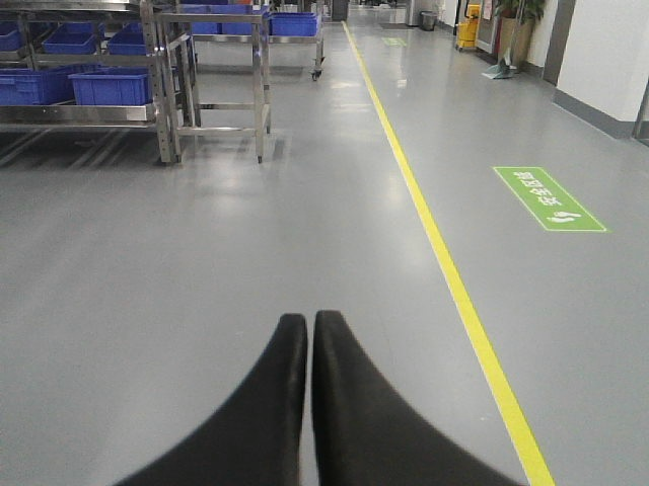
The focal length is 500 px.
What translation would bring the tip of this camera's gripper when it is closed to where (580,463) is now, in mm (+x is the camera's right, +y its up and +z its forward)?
(610, -523, 1027)

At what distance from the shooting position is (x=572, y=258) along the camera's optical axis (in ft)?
6.429

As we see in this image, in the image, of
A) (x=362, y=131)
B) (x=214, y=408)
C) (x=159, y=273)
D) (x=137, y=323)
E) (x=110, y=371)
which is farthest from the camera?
(x=362, y=131)

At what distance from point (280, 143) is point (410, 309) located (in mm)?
1779

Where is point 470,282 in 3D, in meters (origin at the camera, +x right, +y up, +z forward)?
(0.561, -0.222, 1.791)

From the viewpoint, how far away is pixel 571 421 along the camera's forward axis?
4.114 ft

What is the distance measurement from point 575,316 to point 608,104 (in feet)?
7.792

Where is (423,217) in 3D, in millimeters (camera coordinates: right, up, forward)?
(500, 16, 2261)

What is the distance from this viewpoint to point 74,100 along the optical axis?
2.672 m

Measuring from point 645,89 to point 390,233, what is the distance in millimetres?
2247

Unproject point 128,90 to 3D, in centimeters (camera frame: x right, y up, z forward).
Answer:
(-91.0, 64.5, 249.2)

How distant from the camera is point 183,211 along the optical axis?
7.513ft

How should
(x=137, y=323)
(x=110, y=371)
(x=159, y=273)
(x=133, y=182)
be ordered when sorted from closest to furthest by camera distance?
(x=110, y=371)
(x=137, y=323)
(x=159, y=273)
(x=133, y=182)

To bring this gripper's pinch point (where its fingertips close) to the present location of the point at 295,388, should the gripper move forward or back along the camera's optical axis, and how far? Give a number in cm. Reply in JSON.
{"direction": "back", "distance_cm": 3.7}

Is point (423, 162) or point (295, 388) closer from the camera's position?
point (295, 388)

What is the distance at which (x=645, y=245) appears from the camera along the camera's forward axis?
2063 millimetres

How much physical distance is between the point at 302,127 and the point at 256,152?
1.901 feet

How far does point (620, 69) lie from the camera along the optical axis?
3285 mm

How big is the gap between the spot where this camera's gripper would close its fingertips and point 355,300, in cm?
159.4

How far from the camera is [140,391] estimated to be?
1.321 m

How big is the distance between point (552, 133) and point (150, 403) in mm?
3139

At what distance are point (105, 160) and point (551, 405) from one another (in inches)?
98.33

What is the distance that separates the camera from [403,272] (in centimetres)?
184.6

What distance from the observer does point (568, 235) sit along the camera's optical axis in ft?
6.973

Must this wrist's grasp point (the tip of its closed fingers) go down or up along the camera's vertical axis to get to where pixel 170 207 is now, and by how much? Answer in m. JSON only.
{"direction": "up", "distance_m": 0.094}

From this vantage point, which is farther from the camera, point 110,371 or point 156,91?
point 156,91

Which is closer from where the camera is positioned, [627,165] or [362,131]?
[627,165]
